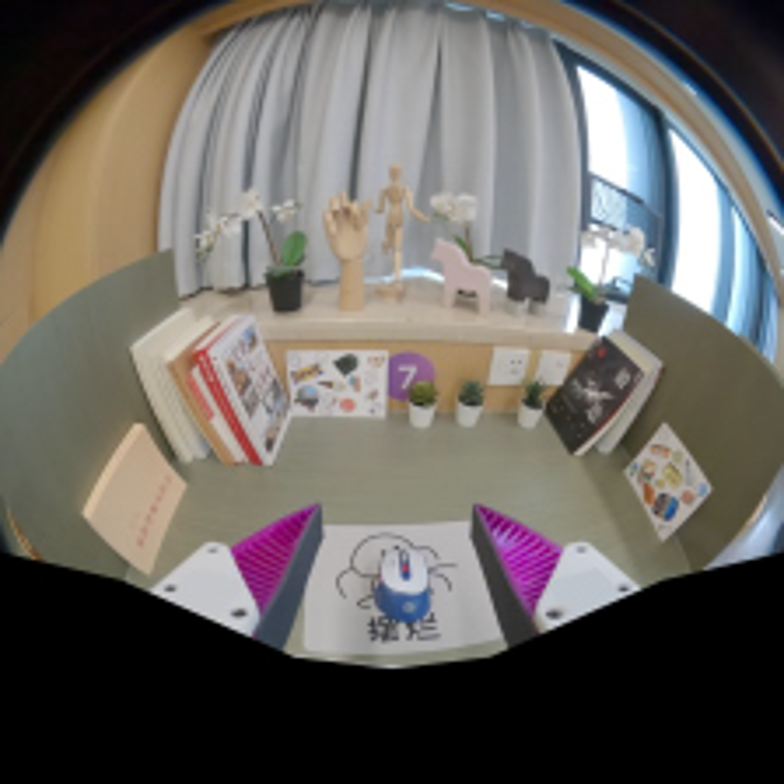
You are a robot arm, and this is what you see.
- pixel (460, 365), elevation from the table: 11.8 centimeters
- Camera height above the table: 41.7 centimeters
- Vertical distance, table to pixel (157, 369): 20.9 centimeters
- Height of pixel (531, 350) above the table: 16.4 centimeters
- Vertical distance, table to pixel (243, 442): 5.7 centimeters
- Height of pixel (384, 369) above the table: 11.1 centimeters
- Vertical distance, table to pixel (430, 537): 0.0 centimeters
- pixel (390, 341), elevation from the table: 16.8 centimeters
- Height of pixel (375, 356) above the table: 13.6 centimeters
